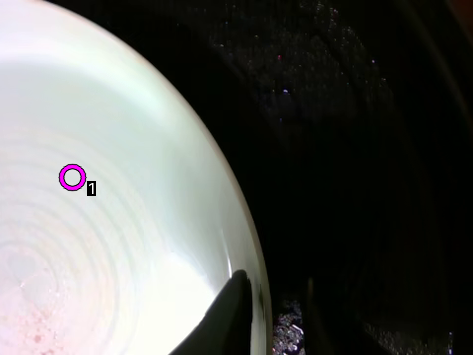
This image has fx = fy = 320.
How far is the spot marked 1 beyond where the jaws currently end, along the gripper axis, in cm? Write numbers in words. Three centimetres
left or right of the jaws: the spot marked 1 Left
